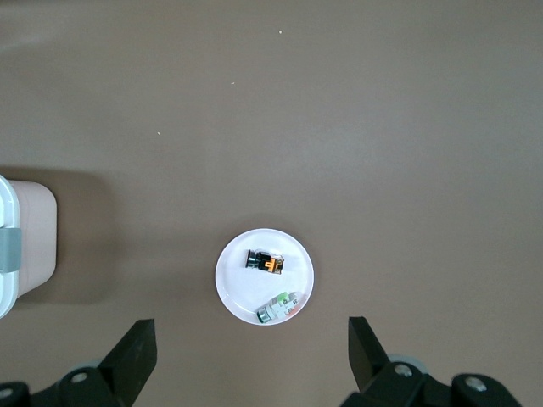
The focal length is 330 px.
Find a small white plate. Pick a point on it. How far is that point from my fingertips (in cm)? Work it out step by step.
Where the fingertips would meet: pixel (251, 324), depth ~ 16.4 cm
Small white plate: pixel (243, 288), depth ~ 63.0 cm
Ahead = object depth - fingertip depth = 63.0 - 16.4 = 46.6 cm
Right of the fingertips ~ -4.6 cm
Down from the fingertips ~ 10.1 cm
Total distance = sqrt(ahead**2 + right**2 + down**2) = sqrt(46.6**2 + (-4.6)**2 + 10.1**2) = 47.9 cm
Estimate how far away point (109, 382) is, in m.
0.111
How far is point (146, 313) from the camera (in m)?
0.638
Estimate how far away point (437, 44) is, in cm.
60.2
